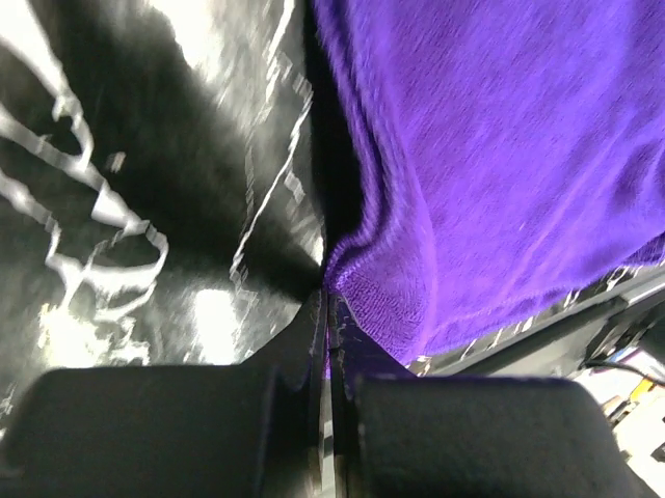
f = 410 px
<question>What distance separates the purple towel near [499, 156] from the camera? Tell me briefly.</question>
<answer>It's roughly 5.6 inches from the lens.</answer>
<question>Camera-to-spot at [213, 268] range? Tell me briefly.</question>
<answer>I'd say 4.7 inches.</answer>
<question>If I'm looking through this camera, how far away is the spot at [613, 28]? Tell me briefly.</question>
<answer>Depth: 5.2 inches.</answer>
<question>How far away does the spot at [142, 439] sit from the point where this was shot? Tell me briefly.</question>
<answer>1.2 inches.</answer>
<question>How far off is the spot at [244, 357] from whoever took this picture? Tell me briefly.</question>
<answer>It's roughly 6.0 inches from the lens.</answer>
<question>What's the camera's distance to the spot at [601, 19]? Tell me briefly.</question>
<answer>Somewhere near 5.0 inches.</answer>
